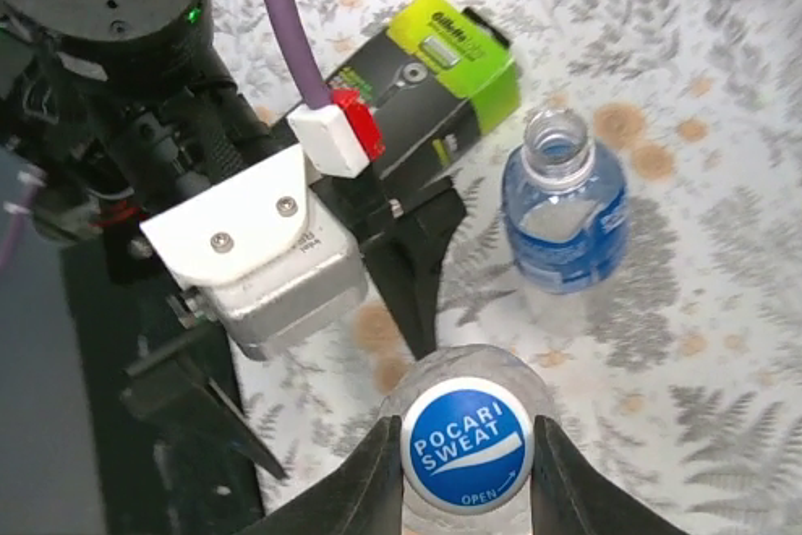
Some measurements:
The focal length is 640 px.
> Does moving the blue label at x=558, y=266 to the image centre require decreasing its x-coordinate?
yes
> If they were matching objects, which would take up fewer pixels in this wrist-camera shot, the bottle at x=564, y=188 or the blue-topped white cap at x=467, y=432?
the bottle
